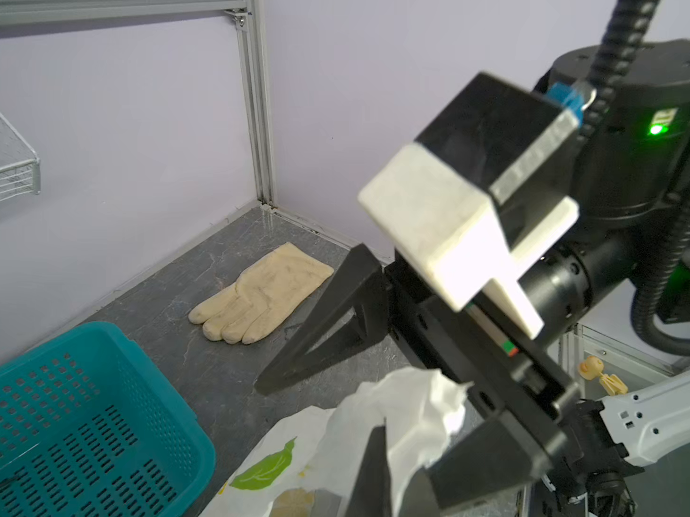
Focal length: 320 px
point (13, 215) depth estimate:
48.4 centimetres
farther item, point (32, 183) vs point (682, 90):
point (32, 183)
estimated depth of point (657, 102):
9.3 centimetres
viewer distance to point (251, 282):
64.0 centimetres
